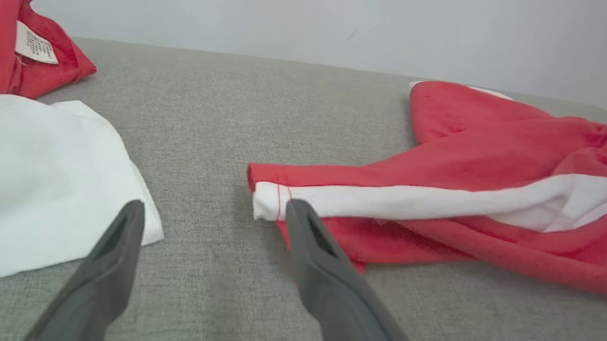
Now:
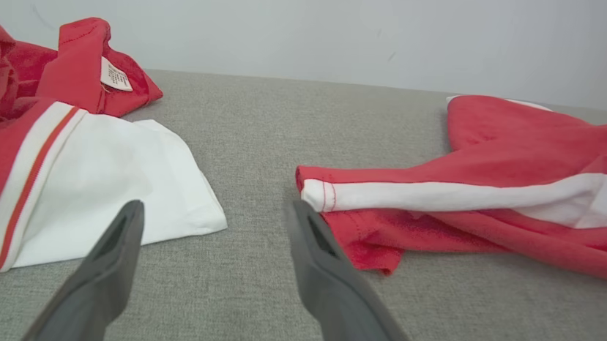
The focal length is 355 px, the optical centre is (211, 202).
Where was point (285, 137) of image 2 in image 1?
[238, 123]
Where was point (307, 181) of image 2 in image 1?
[260, 184]
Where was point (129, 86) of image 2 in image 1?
[54, 58]
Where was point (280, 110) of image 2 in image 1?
[232, 92]
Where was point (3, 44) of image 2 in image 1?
out of view
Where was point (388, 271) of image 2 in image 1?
hidden
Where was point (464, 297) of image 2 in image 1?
[431, 315]
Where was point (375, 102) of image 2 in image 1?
[336, 86]
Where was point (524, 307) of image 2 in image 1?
[492, 323]
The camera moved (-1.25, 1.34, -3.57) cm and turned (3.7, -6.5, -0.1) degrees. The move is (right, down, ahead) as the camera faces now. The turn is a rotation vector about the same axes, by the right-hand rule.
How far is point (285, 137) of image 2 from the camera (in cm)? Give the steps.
Same point in image 1: (238, 123)
Lens distortion: small
With the camera's turn undone = (238, 123) rotated by (-3.7, 6.5, 0.1) degrees = (279, 146)
Shift in y = 146 - 137 = 9 px, too small to triangulate
Estimated depth ~ 28.7 cm
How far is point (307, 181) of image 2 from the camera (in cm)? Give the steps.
Same point in image 1: (260, 184)
Lens distortion: small
With the camera's turn undone = (260, 184) rotated by (-3.7, 6.5, 0.1) degrees = (302, 207)
Shift in y = 207 - 181 = 26 px
Pixels from centre = 207 - 202 = 5 px
Depth = (focal length * move down - pixels from centre * move ahead) / shift = (355 * 1.34 - 5 * (-3.57)) / 26 = (475.7 - (-17.85)) / 26 = 493.55 / 26 = 19.0 cm
